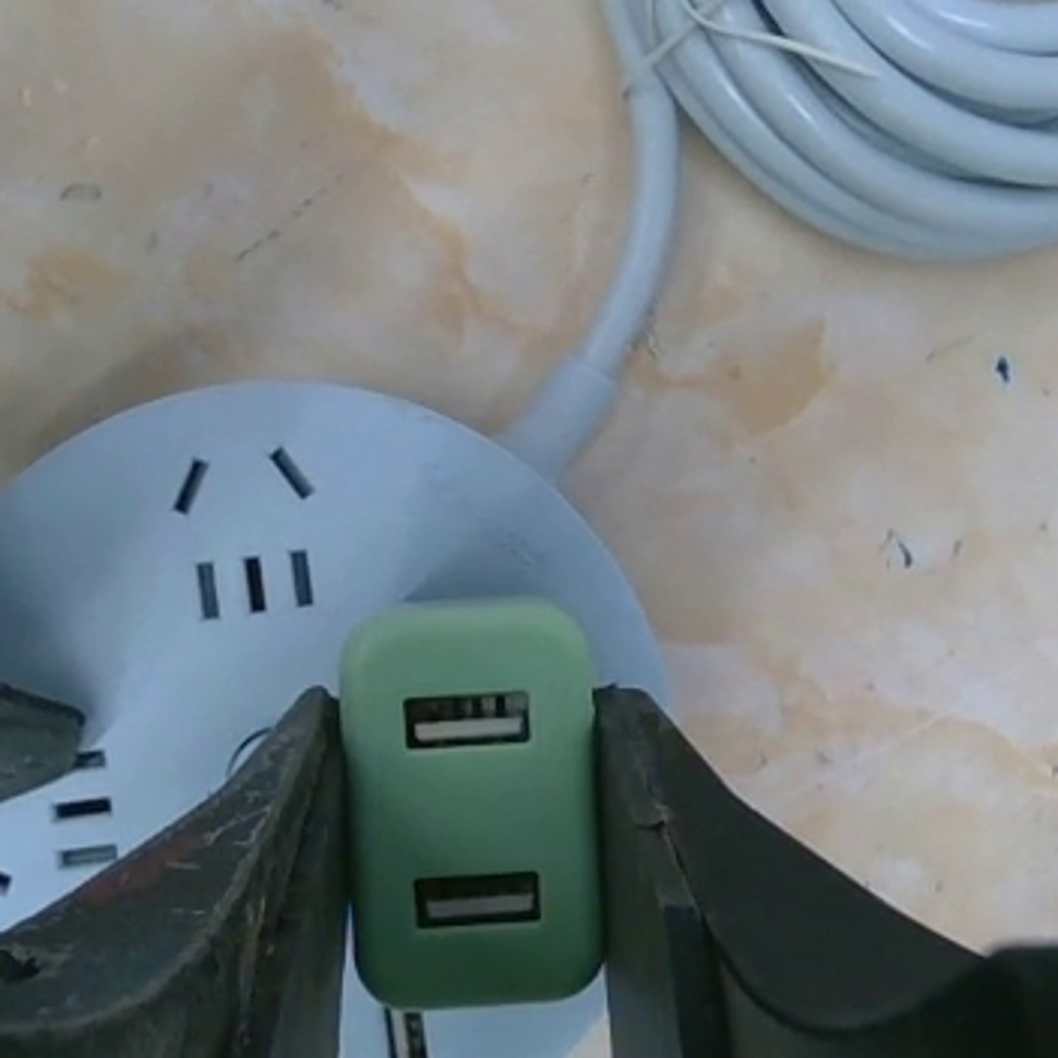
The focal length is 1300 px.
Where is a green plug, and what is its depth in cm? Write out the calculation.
Position in the image: (464, 680)
Endpoints: (464, 602), (476, 1004)
Span in the image = √((476 − 464)² + (1004 − 602)²) = 402 px
Actual span ≈ 4.0 cm
Depth = focal length × actual span ÷ span in the image = 1300 × 4.0 ÷ 402 = 12.9 cm
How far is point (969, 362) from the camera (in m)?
0.21
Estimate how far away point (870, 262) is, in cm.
20.9
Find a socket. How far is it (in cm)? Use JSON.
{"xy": [262, 509], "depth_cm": 17.5}
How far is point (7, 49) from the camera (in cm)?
20.0
